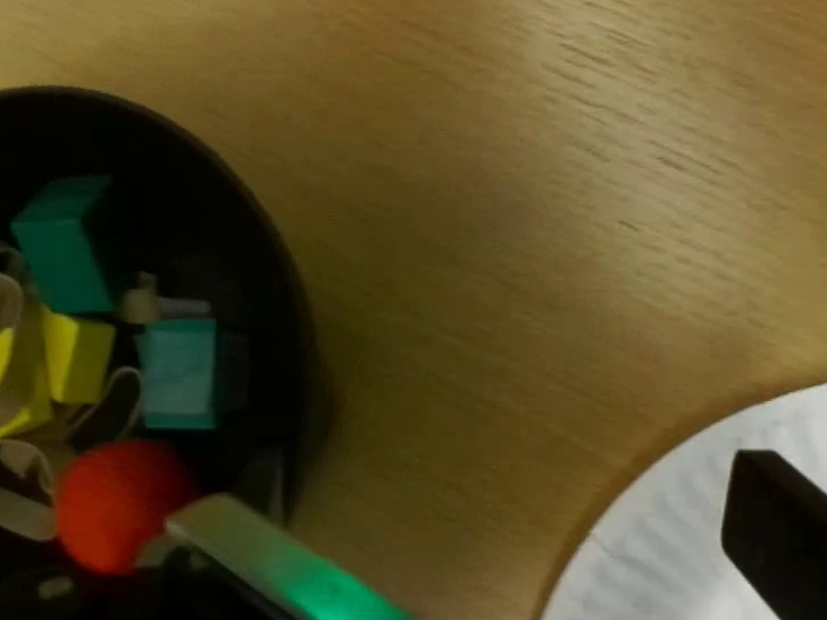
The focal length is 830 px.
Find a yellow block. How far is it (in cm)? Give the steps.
Location: (76, 340)
Endpoints: (63, 403), (80, 319)
Span in pixels = sqrt((80 - 63)^2 + (403 - 319)^2) = 86 px
True span ≈ 2.8 cm
Distance from the camera = focal length * true span / span in pixels = 830 * 2.8 / 86 = 27.0 cm
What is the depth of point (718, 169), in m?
0.257
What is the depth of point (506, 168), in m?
0.273
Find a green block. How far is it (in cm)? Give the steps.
Location: (70, 226)
Endpoints: (66, 179), (76, 312)
Span in pixels = sqrt((76 - 66)^2 + (312 - 179)^2) = 133 px
True span ≈ 4.3 cm
Distance from the camera = focal length * true span / span in pixels = 830 * 4.3 / 133 = 26.8 cm
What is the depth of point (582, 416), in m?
0.265
